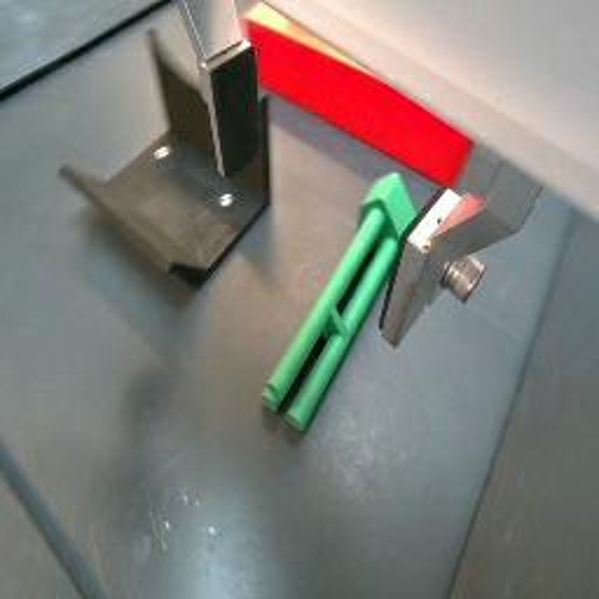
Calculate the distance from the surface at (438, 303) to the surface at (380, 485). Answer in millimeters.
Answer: 111 mm
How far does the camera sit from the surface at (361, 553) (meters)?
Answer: 0.191 m
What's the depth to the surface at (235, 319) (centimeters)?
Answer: 25.6 cm
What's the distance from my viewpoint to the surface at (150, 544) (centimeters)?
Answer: 19.2 cm
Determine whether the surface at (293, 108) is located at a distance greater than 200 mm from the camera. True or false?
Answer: true
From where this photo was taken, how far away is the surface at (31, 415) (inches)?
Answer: 8.8 in
